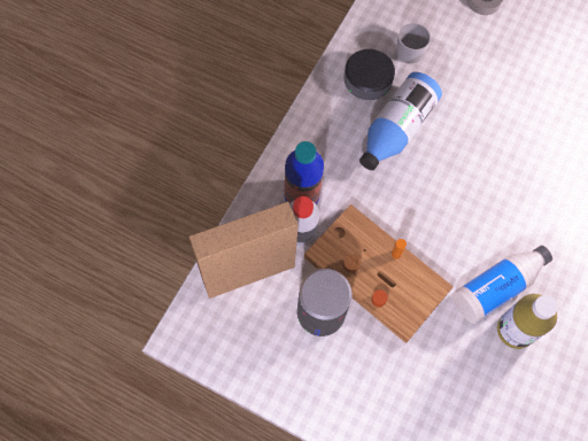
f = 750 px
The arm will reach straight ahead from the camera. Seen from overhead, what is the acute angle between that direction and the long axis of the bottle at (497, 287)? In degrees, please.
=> About 54°
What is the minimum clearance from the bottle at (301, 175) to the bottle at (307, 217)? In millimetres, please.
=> About 8 mm
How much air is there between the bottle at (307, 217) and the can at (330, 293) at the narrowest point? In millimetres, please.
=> About 74 mm
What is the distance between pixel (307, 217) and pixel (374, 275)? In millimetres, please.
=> About 144 mm
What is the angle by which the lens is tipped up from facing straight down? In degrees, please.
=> About 22°
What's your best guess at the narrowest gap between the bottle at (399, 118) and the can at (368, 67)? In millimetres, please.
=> About 17 mm
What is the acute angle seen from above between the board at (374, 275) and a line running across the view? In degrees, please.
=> About 41°
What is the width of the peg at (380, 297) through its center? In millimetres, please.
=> About 23 mm
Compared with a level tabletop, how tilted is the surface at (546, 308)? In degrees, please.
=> About 1°
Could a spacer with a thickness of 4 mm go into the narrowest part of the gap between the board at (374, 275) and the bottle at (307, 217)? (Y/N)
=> Y
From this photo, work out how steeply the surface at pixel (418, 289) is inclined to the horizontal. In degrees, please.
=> About 0°
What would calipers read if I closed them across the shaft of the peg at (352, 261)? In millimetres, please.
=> About 25 mm
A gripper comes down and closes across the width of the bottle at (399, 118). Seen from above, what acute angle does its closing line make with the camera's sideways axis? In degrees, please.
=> About 32°
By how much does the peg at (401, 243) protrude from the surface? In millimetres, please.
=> About 48 mm
